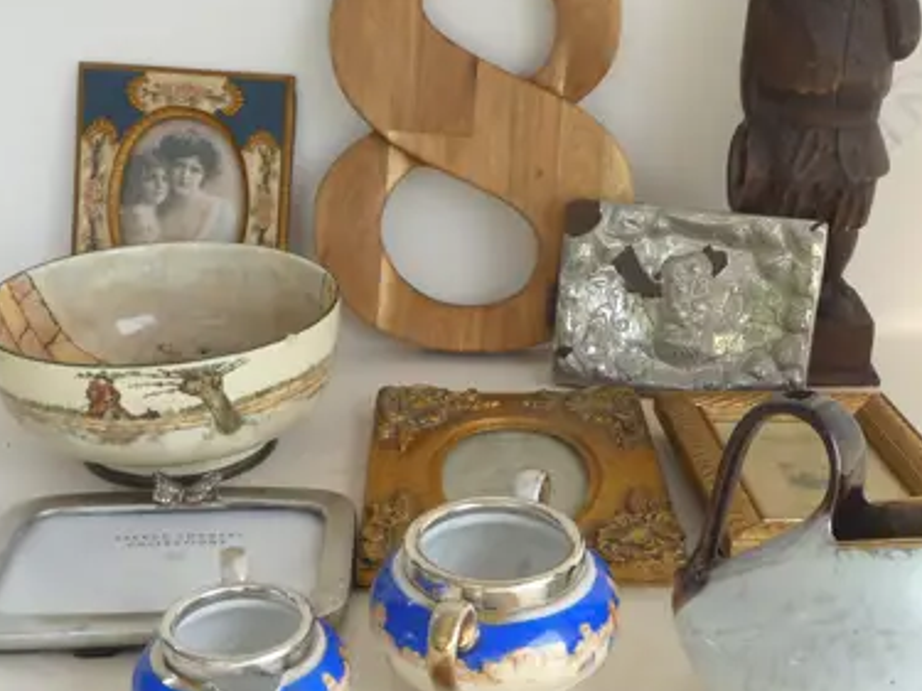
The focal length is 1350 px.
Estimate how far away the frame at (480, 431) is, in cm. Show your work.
Edge pixels: (358, 521), (680, 521)
Actual span ≈ 18.4 cm
Span in pixels = 680 − 358 = 322 px
Distance = focal length × actual span ÷ span in pixels = 1350 × 18.4 ÷ 322 = 77.1 cm
